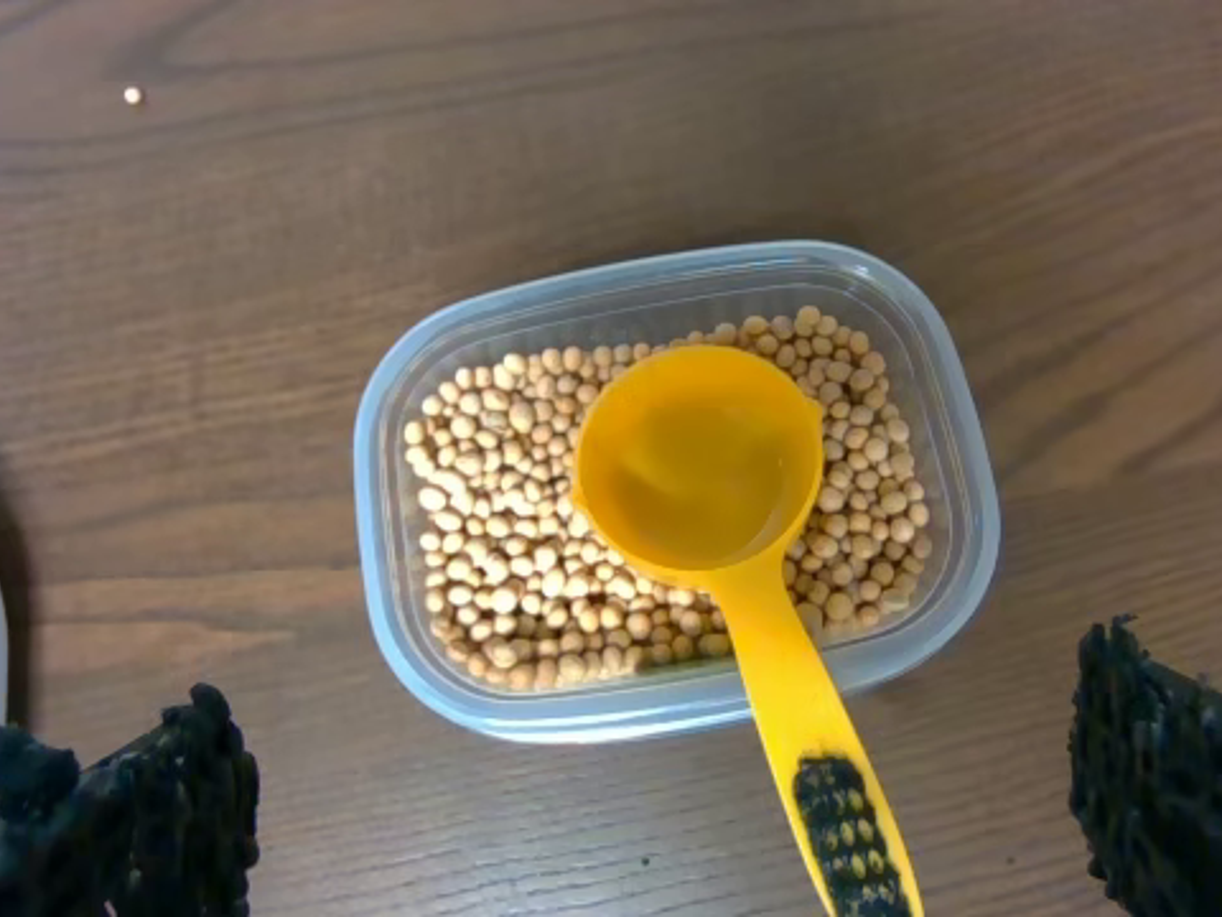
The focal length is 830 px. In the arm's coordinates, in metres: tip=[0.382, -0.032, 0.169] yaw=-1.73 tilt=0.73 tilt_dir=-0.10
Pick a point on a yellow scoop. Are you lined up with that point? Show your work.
Yellow scoop: pixel (701, 459)
Spot straight below the gripper: (653, 731)
Gap right in the picture ≈ 0.013 m
Gap up in the picture ≈ 0.073 m
Picture right, in the arm's axes = (cos(yaw), sin(yaw)) = (cos(-1.73), sin(-1.73)) = (-0.159, -0.987)
Picture up, in the arm's axes = (-sin(yaw), cos(yaw)) = (0.987, -0.159)
Move = gap right * picture right + gap up * picture up = 0.013 * (-0.159, -0.987) + 0.073 * (0.987, -0.159) = (0.070, -0.024) m
Target = tip + move = (0.382, -0.032) + (0.070, -0.024) = (0.452, -0.056) m
Distance to move = sqrt(0.070^2 + (-0.024)^2) = 0.074 m
Lined up (within 0.02 m)? 0.074 >= 0.02, so no
